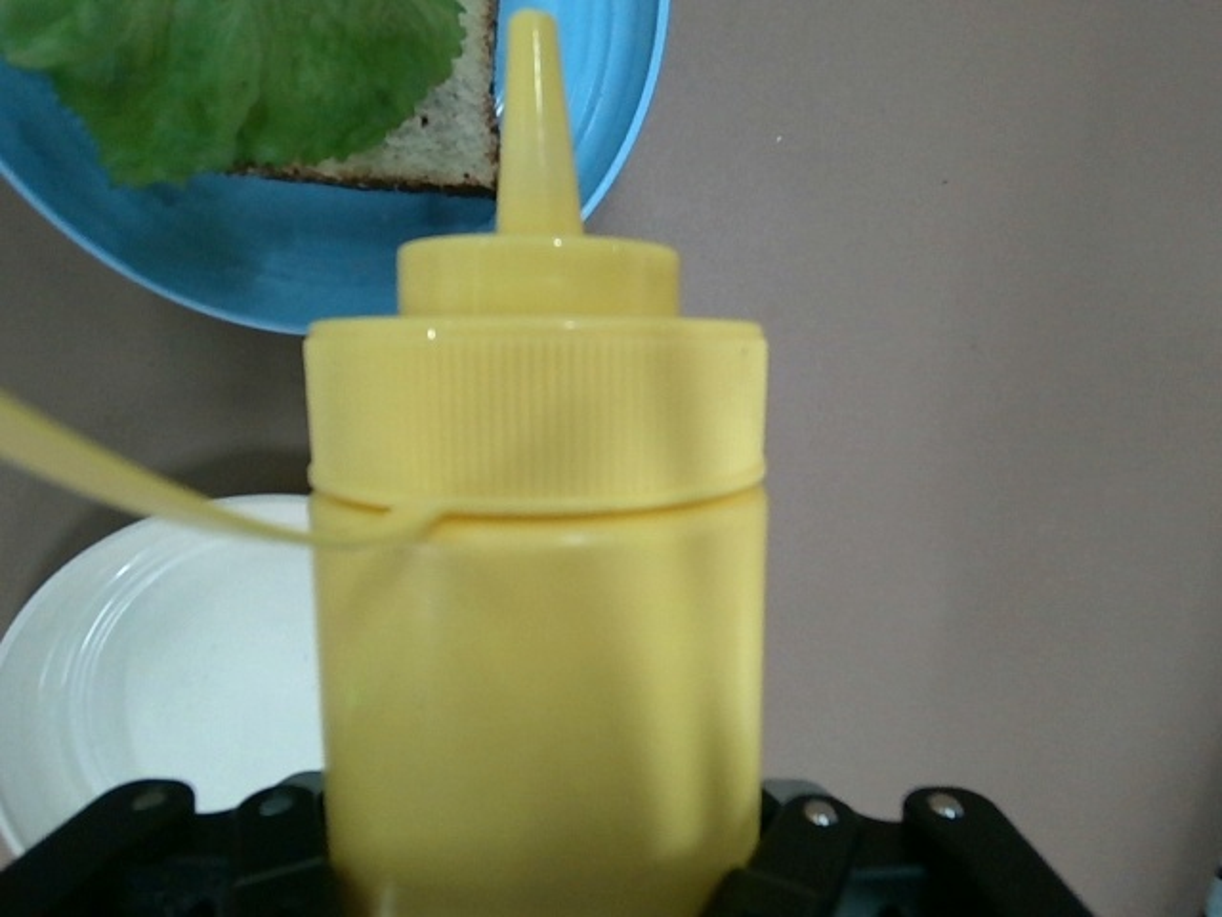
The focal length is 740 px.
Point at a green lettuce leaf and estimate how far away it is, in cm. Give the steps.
Pixel: (184, 86)
Opposite edges: (58, 92), (426, 92)
Size in pixels = 426 - 58 = 368 px
True size: about 9.5 cm
Distance from the camera = focal length * true size / size in pixels = 740 * 9.5 / 368 = 19.1 cm
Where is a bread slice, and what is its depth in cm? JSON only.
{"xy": [447, 148], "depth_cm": 21.9}
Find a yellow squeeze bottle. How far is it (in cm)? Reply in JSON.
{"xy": [541, 663], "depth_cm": 7.4}
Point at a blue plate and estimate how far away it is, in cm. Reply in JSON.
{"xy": [273, 256], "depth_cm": 23.0}
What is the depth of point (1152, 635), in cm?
34.3
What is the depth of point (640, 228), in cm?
25.2
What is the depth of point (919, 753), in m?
0.340
